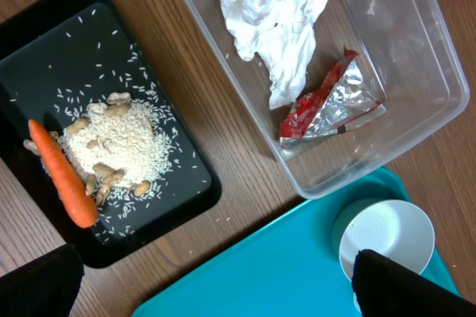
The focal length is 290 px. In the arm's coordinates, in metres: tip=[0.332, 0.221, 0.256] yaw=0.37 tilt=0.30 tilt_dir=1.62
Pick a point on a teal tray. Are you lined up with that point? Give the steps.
Teal tray: pixel (275, 276)
Spot straight below the gripper: (197, 149)
Offset right in the image ≈ 0.105 m
Offset up in the image ≈ -0.176 m
Image right, in the arm's axes = (cos(yaw), sin(yaw)) = (cos(0.37), sin(0.37)) = (0.932, 0.362)
Image up, in the arm's axes = (-sin(yaw), cos(yaw)) = (-0.362, 0.932)
Move = offset right × image right + offset up × image up = 0.105 × (0.932, 0.362) + (-0.176) × (-0.362, 0.932) = (0.162, -0.126) m
Target = tip + move = (0.332, 0.221) + (0.162, -0.126) = (0.494, 0.095) m
Length of the move = √(0.162² + (-0.126)²) = 0.205 m
Lined up (within 0.02 m)? 0.205 ≥ 0.02, so no
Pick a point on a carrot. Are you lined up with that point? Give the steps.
Carrot: pixel (79, 203)
Spot straight below the gripper: (197, 149)
Offset right in the image ≈ -0.134 m
Offset up in the image ≈ -0.058 m
Image right, in the arm's axes = (cos(yaw), sin(yaw)) = (cos(0.37), sin(0.37)) = (0.932, 0.362)
Image up, in the arm's axes = (-sin(yaw), cos(yaw)) = (-0.362, 0.932)
Move = offset right × image right + offset up × image up = -0.134 × (0.932, 0.362) + (-0.058) × (-0.362, 0.932) = (-0.104, -0.103) m
Target = tip + move = (0.332, 0.221) + (-0.104, -0.103) = (0.228, 0.118) m
Length of the move = √((-0.104)² + (-0.103)²) = 0.146 m
Lined up (within 0.02 m)? 0.146 ≥ 0.02, so no
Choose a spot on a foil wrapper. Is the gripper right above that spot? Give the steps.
Foil wrapper: pixel (334, 110)
Spot straight below the gripper: (197, 149)
Offset right in the image ≈ 0.149 m
Offset up in the image ≈ 0.049 m
Image right, in the arm's axes = (cos(yaw), sin(yaw)) = (cos(0.37), sin(0.37)) = (0.932, 0.362)
Image up, in the arm's axes = (-sin(yaw), cos(yaw)) = (-0.362, 0.932)
Move = offset right × image right + offset up × image up = 0.149 × (0.932, 0.362) + 0.049 × (-0.362, 0.932) = (0.121, 0.100) m
Target = tip + move = (0.332, 0.221) + (0.121, 0.100) = (0.453, 0.321) m
Length of the move = √(0.121² + 0.100²) = 0.157 m
Lined up (within 0.02 m)? 0.157 ≥ 0.02, so no
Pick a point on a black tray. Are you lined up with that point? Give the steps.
Black tray: pixel (36, 56)
Spot straight below the gripper: (197, 149)
Offset right in the image ≈ -0.178 m
Offset up in the image ≈ 0.105 m
Image right, in the arm's axes = (cos(yaw), sin(yaw)) = (cos(0.37), sin(0.37)) = (0.932, 0.362)
Image up, in the arm's axes = (-sin(yaw), cos(yaw)) = (-0.362, 0.932)
Move = offset right × image right + offset up × image up = -0.178 × (0.932, 0.362) + 0.105 × (-0.362, 0.932) = (-0.204, 0.033) m
Target = tip + move = (0.332, 0.221) + (-0.204, 0.033) = (0.128, 0.254) m
Length of the move = √((-0.204)² + 0.033²) = 0.207 m
Lined up (within 0.02 m)? 0.207 ≥ 0.02, so no
